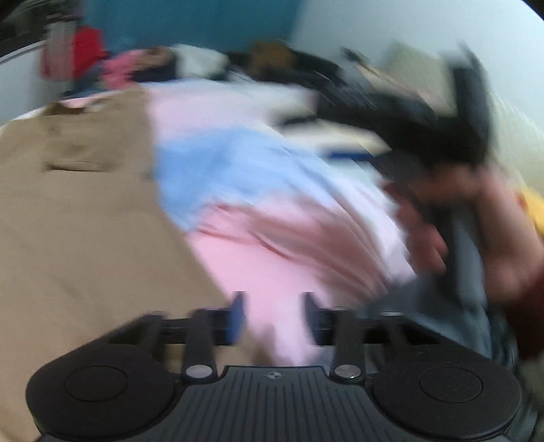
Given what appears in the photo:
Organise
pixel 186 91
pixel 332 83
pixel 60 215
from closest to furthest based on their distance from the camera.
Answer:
pixel 60 215 → pixel 186 91 → pixel 332 83

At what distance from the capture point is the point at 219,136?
38.9cm

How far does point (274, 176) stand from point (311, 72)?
4.151ft

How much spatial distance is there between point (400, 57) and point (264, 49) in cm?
90.6

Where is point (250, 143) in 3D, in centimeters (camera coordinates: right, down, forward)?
(-4.0, -15.2, 39.4)

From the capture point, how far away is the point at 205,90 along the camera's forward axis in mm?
491

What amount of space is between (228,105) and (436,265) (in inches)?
19.46

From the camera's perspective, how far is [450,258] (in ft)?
0.50

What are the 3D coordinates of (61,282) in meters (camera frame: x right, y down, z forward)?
(-0.168, 0.036, 0.145)

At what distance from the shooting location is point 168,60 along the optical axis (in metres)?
0.94

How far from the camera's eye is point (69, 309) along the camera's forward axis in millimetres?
137

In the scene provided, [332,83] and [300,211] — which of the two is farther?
[332,83]

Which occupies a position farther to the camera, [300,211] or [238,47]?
[238,47]

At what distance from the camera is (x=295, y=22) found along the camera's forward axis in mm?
1563

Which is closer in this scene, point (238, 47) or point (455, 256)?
point (455, 256)

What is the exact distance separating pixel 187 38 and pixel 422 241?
1.80 meters

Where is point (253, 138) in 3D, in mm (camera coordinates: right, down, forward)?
(-36, -167, 410)

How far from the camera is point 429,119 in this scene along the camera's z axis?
0.442ft

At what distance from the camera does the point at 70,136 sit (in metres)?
0.25

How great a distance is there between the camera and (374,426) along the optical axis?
41 mm

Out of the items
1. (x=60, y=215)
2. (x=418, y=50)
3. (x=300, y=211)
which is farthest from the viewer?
(x=418, y=50)

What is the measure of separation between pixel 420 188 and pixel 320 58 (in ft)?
6.00

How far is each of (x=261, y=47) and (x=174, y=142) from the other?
158.9 cm
